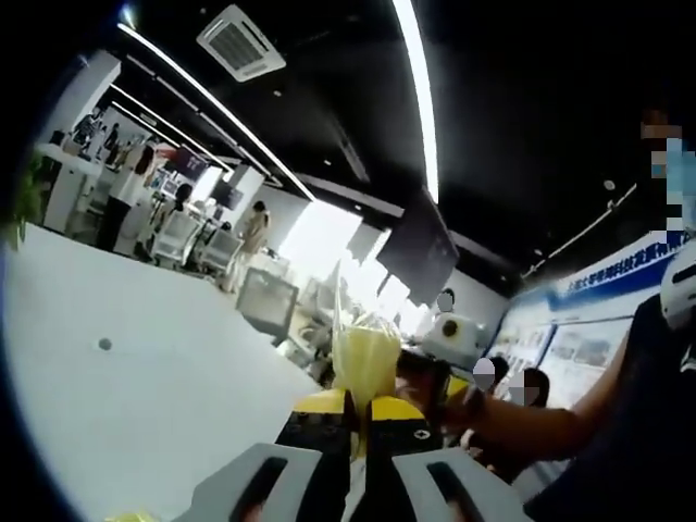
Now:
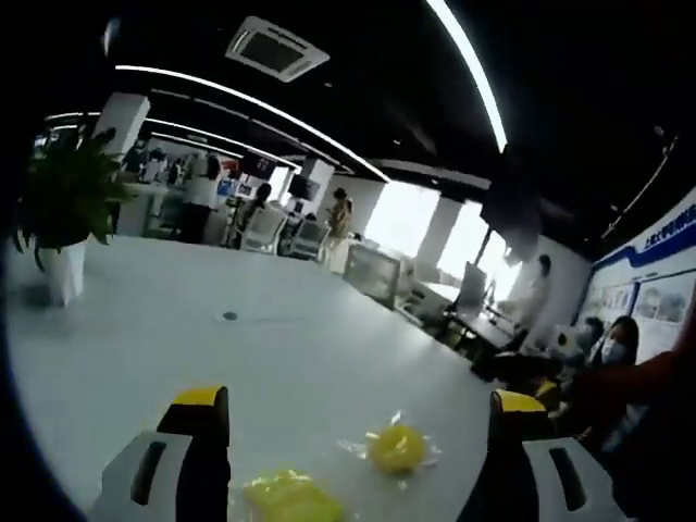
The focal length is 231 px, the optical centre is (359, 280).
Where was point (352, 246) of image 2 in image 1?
[252, 270]
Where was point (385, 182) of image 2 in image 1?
[310, 200]
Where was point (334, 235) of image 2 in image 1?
[245, 249]
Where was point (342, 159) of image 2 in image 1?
[272, 170]
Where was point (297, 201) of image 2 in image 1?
[217, 208]
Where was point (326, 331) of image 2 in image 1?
[197, 369]
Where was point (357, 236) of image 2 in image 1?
[270, 252]
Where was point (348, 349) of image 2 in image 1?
[215, 392]
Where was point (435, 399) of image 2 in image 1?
hidden
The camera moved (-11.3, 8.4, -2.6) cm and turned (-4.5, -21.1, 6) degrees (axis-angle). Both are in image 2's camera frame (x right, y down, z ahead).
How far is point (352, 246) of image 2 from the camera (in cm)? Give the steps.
In image 1: (252, 270)
Lens distortion: too large to triangulate
Depth ≈ 152.4 cm
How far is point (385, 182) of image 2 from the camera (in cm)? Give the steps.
In image 1: (310, 200)
Lens distortion: too large to triangulate
Depth ≈ 526.9 cm
